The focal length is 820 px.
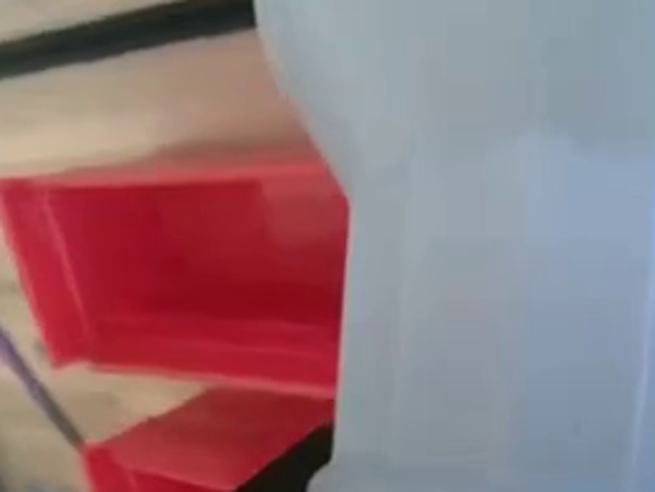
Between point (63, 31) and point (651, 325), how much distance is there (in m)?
0.486

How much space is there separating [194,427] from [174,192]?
0.135 meters

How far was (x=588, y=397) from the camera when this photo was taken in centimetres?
6.6

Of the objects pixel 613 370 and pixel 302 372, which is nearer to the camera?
pixel 613 370

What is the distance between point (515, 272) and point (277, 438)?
368 millimetres

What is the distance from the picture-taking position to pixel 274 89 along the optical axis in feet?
1.422

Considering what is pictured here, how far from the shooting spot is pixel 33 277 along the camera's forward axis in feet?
1.436

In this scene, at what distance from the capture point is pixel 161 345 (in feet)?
1.401

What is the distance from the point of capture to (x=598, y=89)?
0.068m

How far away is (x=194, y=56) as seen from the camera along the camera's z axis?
1.502 ft

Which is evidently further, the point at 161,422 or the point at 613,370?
the point at 161,422

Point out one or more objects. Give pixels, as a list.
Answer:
- clear spray bottle (580,204)

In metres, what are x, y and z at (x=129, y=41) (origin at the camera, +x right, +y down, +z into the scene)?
(-0.108, -0.112, 0.477)

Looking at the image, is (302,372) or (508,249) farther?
(302,372)

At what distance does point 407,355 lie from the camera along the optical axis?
0.072m

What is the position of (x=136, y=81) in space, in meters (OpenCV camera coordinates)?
(-0.107, -0.093, 0.489)

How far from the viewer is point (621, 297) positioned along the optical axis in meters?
0.067
